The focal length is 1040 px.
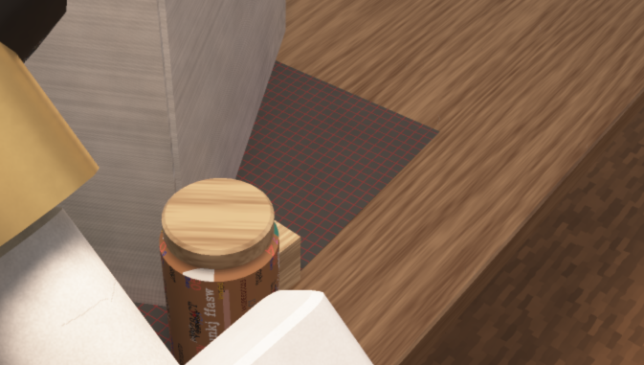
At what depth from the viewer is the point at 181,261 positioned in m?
0.580

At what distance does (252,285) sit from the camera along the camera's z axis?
0.586 metres

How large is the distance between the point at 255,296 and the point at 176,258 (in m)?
0.050

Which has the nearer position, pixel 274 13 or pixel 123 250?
pixel 123 250

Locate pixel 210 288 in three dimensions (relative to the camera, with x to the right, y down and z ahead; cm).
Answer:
(-6.2, 5.9, 57.9)

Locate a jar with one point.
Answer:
(215,260)

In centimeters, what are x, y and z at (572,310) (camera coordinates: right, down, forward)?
(37.6, 19.2, 154.6)

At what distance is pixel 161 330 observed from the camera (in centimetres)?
70.4

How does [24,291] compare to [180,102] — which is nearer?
[24,291]

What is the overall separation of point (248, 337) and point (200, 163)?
1.337ft

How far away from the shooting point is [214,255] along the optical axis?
1.854 feet

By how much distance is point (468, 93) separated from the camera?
3.002ft

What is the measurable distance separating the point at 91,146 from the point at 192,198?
8.2cm

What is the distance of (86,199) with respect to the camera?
2.178ft

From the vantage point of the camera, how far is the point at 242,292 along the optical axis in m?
0.586

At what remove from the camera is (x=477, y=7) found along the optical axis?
1.023 metres

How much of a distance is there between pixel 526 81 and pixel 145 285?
0.409 meters
